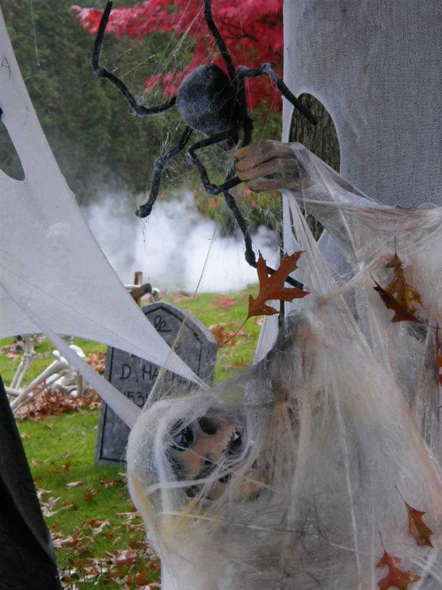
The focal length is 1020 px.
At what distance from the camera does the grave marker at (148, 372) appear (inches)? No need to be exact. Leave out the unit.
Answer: 129
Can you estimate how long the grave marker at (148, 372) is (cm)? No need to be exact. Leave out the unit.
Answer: 56
